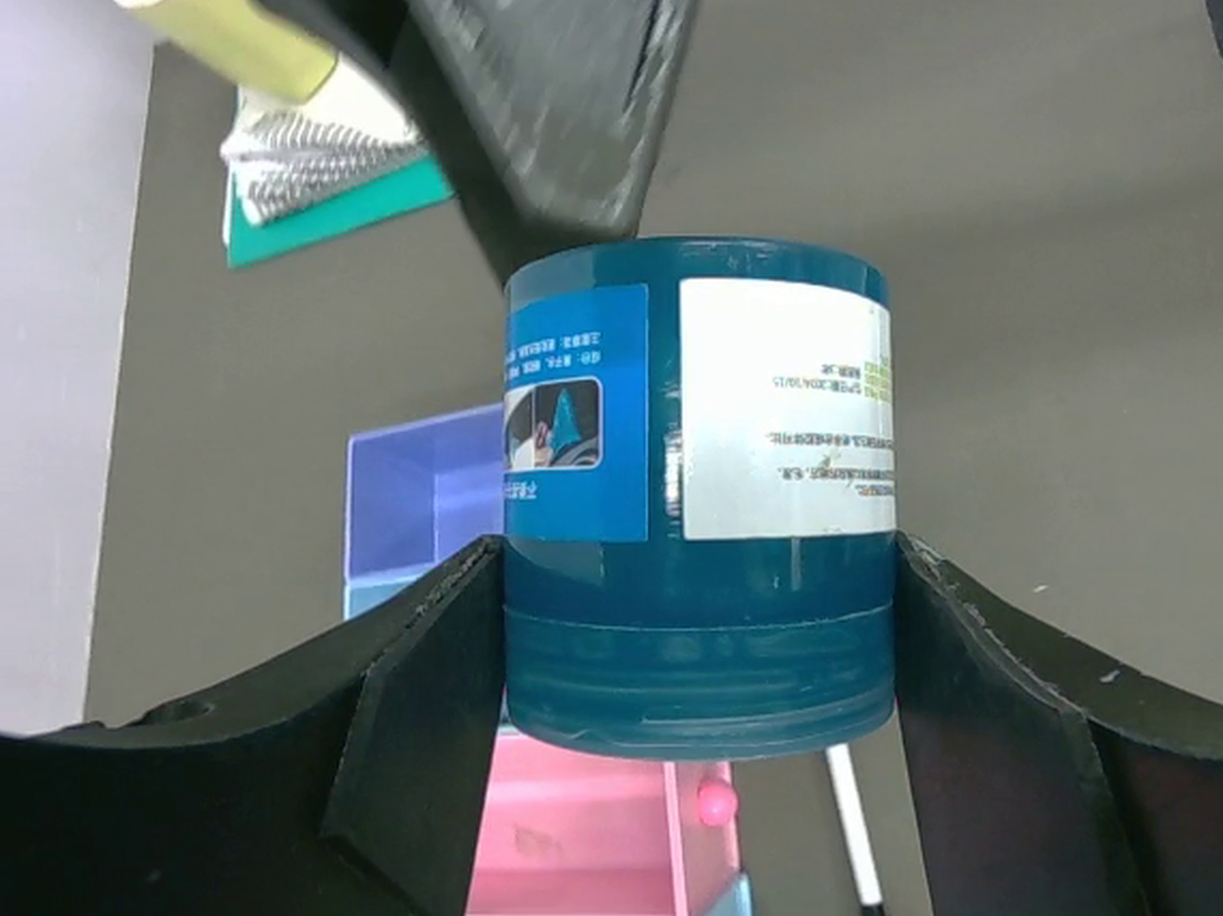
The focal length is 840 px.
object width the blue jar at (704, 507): 2 in
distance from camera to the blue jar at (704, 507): 4 in
